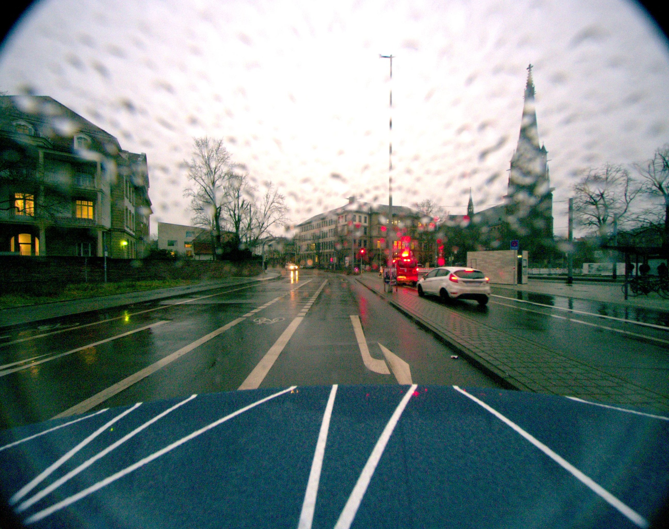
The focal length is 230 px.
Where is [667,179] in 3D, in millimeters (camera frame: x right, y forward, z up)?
(49694, 35231, 13097)

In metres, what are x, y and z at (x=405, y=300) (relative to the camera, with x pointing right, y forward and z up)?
(2.96, 9.99, -1.39)

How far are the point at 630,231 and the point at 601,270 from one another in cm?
1665

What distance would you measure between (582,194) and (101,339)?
73310mm

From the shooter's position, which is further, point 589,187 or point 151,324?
point 589,187

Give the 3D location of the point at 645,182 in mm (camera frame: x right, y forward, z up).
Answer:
(54696, 41428, 14950)

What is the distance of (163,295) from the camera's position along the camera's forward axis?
531 inches

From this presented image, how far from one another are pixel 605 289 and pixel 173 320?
2507 cm

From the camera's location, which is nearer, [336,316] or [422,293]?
[336,316]

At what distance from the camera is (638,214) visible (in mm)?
35976

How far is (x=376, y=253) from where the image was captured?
246ft

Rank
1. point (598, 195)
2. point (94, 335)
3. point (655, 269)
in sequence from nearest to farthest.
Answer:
point (94, 335), point (655, 269), point (598, 195)

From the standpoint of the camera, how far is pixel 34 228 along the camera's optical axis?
2707cm

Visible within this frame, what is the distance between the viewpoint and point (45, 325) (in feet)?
23.7

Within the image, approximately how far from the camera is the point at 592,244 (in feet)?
143

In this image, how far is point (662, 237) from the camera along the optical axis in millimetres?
37636

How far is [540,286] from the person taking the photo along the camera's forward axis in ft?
60.6

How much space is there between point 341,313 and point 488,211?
14.0 metres

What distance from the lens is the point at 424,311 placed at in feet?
24.8

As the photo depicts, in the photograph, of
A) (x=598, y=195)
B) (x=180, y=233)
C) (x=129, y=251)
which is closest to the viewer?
(x=129, y=251)

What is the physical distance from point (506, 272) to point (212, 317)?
20947mm

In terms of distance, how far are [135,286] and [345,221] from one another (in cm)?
6800

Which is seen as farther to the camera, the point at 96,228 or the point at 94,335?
the point at 96,228
